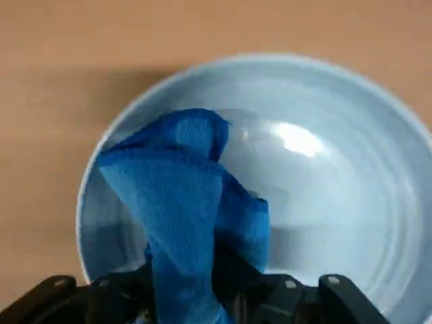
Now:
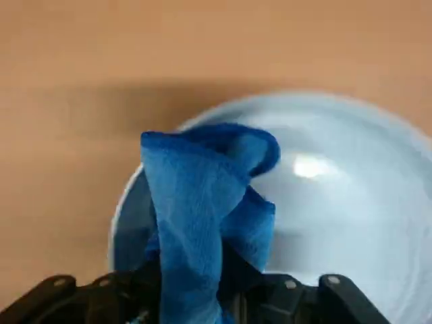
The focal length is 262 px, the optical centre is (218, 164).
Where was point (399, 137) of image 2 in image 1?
[380, 104]
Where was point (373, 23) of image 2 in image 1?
out of view
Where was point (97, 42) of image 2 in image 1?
out of view
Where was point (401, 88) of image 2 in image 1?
[387, 56]
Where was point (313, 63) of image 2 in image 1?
[296, 26]
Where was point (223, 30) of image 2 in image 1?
out of view
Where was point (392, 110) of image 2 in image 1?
[376, 79]
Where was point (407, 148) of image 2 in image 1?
[388, 117]
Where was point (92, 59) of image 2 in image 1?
[59, 15]
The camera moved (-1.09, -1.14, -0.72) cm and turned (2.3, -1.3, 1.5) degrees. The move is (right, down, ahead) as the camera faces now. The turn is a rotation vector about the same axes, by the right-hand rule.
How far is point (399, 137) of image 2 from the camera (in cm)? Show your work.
Match in image 1: (380, 104)
Lens distortion: small
With the camera's turn undone = (380, 104) rotated by (-2.3, 1.3, -1.5) degrees = (385, 110)
Disparity in y = 110 − 137 = -27 px
Pixels from centre = 110 − 164 = -54 px
Depth = (focal length × move down − pixels from centre × move ahead) / disparity = (262 × (-1.14) − (-54) × (-0.72)) / (-27) = (-298.68 − 38.88) / (-27) = -337.56 / (-27) = 12.5 cm
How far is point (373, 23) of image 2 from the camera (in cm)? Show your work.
Match in image 1: out of view, so can't triangulate
Depth ≈ 13.5 cm
